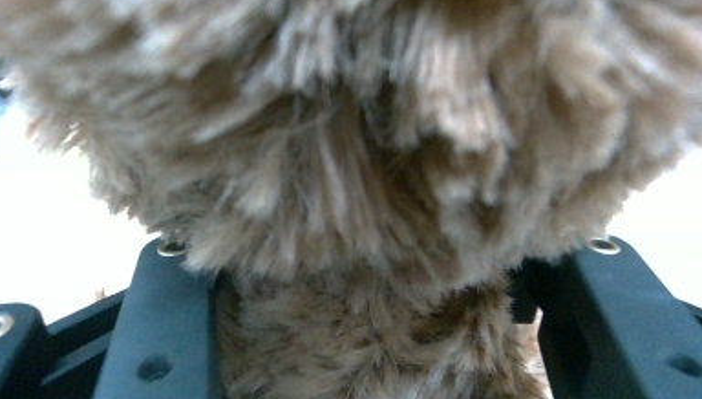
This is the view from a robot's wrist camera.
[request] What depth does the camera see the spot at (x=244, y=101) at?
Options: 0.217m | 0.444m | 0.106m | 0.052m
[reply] 0.052m
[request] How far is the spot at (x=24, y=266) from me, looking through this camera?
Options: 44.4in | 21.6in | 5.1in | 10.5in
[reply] 10.5in
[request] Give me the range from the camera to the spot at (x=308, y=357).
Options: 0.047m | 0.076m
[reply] 0.076m
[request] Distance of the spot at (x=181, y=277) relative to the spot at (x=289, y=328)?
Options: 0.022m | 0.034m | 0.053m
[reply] 0.022m
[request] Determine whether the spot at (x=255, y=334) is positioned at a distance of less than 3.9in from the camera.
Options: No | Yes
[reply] Yes
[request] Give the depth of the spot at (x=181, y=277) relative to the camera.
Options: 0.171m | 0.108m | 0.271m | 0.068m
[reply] 0.068m
